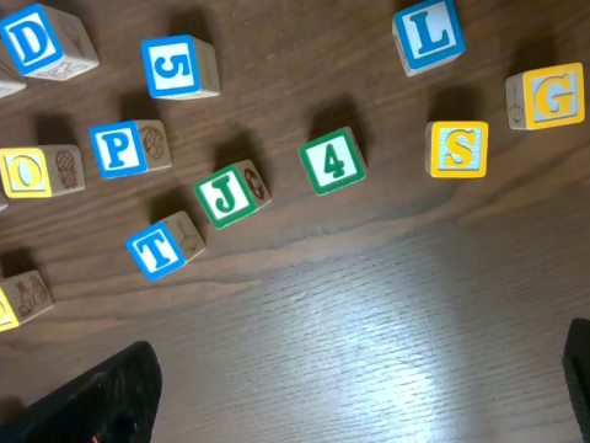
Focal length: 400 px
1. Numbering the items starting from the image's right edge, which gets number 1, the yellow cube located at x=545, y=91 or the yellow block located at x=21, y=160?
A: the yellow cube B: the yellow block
A: the yellow cube
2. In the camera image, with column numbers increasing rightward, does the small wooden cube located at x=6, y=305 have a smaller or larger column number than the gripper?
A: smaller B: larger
A: smaller
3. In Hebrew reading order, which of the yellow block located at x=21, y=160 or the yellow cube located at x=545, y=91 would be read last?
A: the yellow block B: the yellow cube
A: the yellow block
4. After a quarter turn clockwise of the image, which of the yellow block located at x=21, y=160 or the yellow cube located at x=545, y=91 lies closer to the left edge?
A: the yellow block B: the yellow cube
A: the yellow block
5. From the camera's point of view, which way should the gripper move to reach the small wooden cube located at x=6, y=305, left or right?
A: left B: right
A: left
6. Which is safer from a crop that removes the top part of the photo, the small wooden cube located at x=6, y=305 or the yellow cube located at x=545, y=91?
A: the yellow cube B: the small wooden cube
B: the small wooden cube
